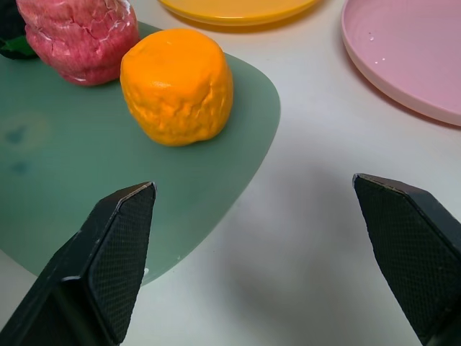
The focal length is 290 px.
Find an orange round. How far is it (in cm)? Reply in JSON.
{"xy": [178, 86], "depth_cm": 14.8}
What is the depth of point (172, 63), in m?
0.155
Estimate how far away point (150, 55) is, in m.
0.158
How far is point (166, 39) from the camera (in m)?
0.164
